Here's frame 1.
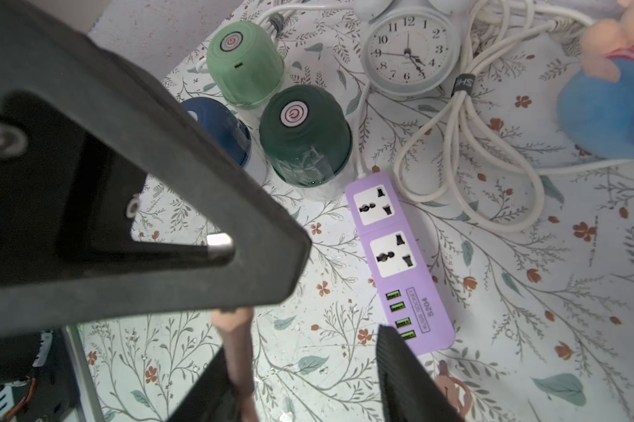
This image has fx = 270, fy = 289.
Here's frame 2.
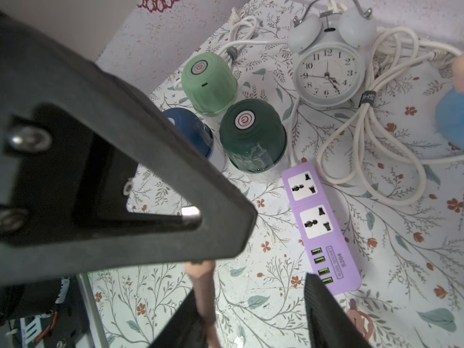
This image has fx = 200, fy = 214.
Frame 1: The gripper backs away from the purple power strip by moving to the left.
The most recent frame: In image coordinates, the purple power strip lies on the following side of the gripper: right.
